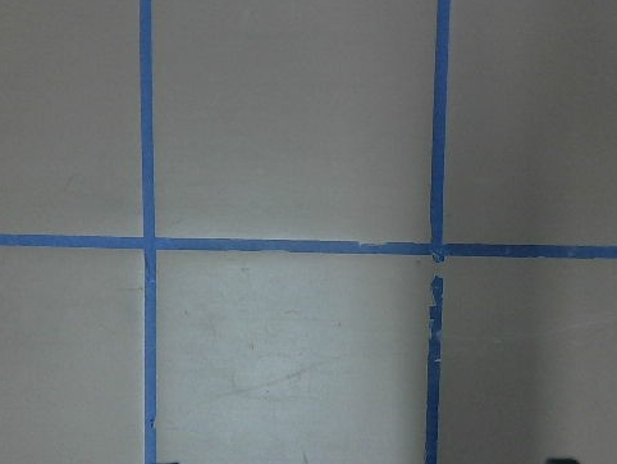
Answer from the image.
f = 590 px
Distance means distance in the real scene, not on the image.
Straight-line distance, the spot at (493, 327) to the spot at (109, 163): 14 inches.
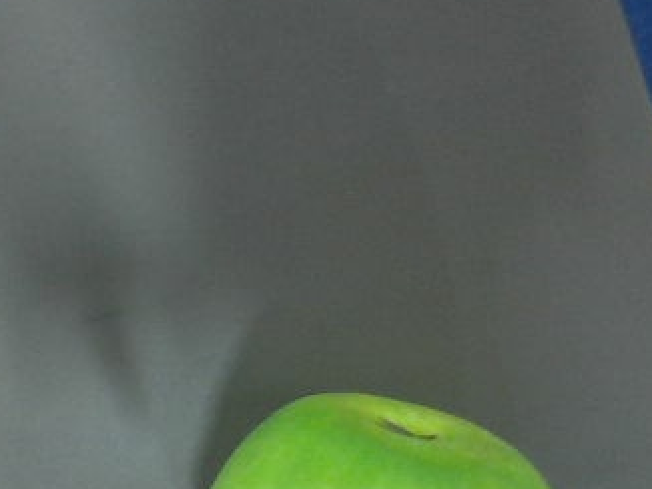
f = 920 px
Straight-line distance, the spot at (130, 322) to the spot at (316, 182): 2 inches.
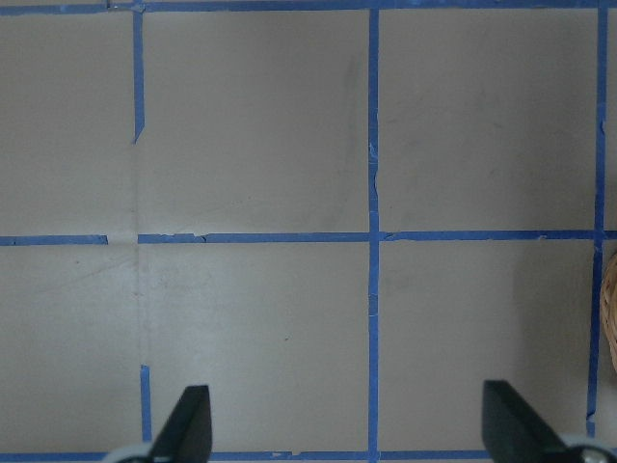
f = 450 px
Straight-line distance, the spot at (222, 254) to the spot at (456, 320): 10 inches.
